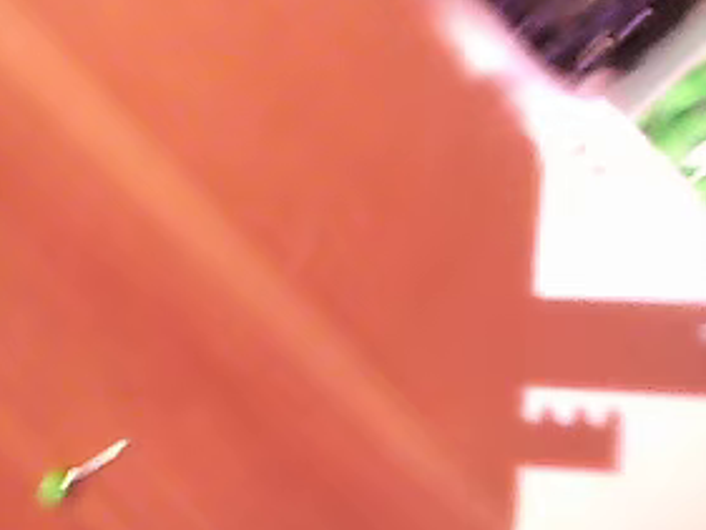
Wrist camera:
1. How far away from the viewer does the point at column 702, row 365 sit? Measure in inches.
5.9 inches
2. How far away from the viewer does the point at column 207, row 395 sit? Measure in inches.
6.0 inches
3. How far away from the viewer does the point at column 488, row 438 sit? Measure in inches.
6.0 inches
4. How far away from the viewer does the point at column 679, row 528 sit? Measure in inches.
6.2 inches
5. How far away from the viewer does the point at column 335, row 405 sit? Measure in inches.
6.0 inches
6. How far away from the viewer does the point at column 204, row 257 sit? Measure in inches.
5.8 inches
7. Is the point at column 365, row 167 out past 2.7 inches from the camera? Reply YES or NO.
YES
